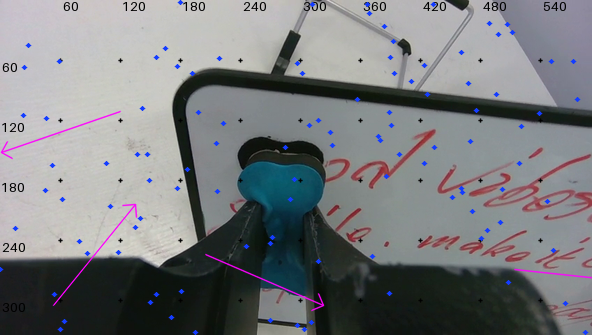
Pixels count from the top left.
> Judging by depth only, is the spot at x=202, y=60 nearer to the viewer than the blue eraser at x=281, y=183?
No
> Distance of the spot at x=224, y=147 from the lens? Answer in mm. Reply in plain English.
In this image, the depth of the spot at x=224, y=147 is roughly 138 mm.
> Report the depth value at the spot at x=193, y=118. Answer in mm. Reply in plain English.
Measured from the camera, the spot at x=193, y=118 is 130 mm away.
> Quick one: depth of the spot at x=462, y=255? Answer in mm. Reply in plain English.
The camera is separated from the spot at x=462, y=255 by 176 mm.
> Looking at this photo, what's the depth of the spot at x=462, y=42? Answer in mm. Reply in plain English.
The spot at x=462, y=42 is at a depth of 464 mm.
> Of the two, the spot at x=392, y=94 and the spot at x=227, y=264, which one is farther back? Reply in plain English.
Given the spot at x=392, y=94 and the spot at x=227, y=264, the farther one from the lens is the spot at x=392, y=94.
